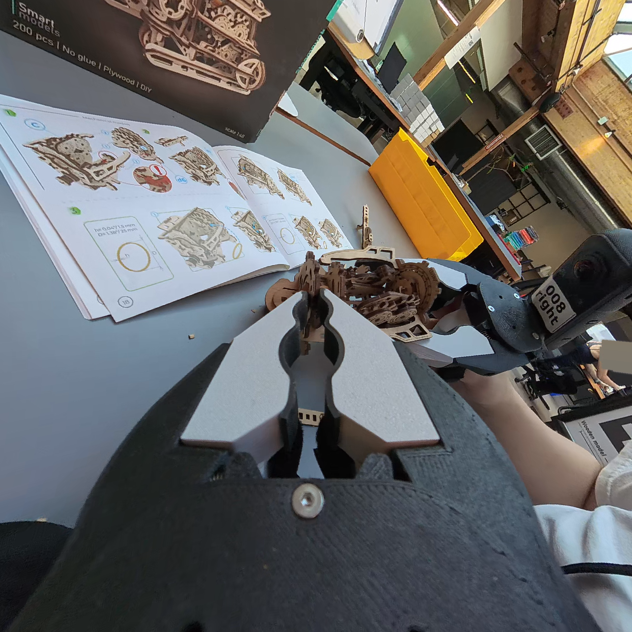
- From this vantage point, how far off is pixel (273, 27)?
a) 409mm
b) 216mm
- b)
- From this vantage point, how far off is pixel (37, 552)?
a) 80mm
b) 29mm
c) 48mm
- a)
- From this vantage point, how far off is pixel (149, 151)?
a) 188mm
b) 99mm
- a)
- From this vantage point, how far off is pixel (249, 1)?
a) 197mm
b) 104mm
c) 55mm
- a)
